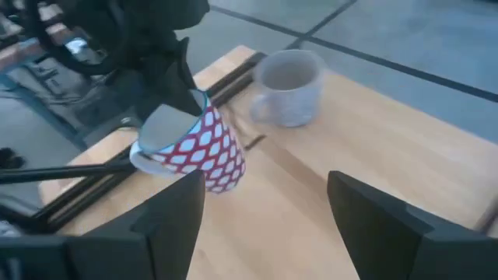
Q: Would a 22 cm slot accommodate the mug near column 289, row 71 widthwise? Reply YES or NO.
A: YES
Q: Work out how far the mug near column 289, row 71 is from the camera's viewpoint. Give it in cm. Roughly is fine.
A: 43
